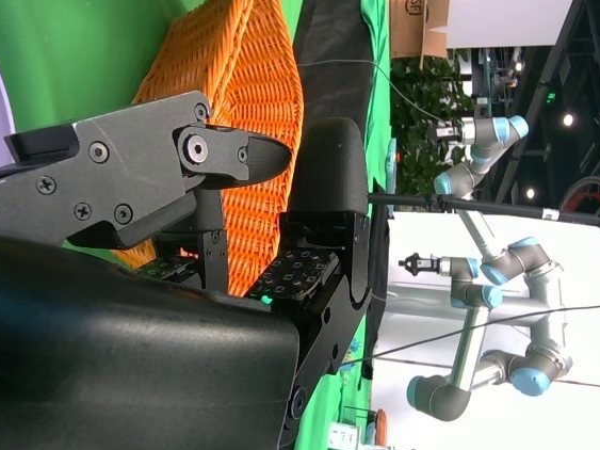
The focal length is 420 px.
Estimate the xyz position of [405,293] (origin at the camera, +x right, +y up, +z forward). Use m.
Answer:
(0.439, -0.287, 1.716)

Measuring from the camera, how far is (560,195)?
18.309ft

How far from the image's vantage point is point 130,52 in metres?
0.32

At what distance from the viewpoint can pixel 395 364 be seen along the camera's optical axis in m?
1.93

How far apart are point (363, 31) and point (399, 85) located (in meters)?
4.28

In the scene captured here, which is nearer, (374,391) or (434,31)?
(374,391)

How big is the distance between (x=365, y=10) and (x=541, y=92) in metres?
5.44

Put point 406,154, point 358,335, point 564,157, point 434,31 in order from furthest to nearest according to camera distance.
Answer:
point 564,157
point 406,154
point 434,31
point 358,335

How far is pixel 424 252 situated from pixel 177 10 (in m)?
1.98

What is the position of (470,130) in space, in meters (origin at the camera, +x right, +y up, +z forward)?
(0.523, 0.290, 1.264)

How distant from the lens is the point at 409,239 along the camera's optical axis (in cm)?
220.6

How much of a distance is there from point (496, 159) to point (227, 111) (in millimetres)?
1210

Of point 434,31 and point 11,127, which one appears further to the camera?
point 434,31

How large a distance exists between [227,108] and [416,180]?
4448 mm

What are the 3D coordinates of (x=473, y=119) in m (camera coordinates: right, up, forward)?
(0.536, 0.324, 1.269)

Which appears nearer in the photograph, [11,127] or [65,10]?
[11,127]

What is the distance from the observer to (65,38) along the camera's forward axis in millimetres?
255

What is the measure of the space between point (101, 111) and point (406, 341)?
183.0cm

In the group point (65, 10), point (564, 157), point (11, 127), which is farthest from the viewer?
point (564, 157)

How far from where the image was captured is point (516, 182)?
19.356 ft

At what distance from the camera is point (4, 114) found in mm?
197

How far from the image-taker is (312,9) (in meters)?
1.26

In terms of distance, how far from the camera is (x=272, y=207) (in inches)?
16.95
